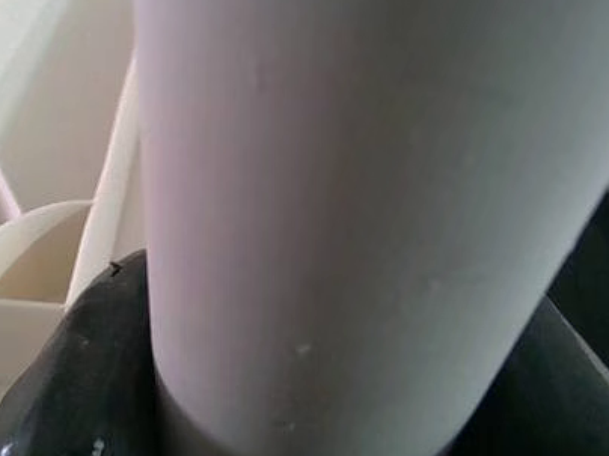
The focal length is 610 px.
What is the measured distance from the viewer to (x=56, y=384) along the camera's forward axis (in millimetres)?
59

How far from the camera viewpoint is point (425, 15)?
4.3 cm

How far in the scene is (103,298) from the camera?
68mm

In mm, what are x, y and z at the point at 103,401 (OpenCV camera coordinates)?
(-19, 17, 57)

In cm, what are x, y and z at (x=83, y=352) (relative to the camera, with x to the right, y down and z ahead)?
(-2.3, 1.3, 6.2)

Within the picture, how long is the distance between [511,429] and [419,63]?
0.123 ft

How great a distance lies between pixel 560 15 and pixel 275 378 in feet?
0.118

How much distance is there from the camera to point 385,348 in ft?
0.171

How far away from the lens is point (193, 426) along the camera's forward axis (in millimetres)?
61

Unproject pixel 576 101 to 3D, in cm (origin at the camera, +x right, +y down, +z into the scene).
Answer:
(2.1, -1.0, 5.0)

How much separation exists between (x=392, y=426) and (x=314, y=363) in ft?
0.036

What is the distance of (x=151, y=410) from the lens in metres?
0.064

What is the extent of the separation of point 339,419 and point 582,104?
3.3 centimetres

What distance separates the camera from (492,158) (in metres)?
0.050

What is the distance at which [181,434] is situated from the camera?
0.063m

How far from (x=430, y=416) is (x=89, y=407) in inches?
1.25

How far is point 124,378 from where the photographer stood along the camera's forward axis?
5.9cm
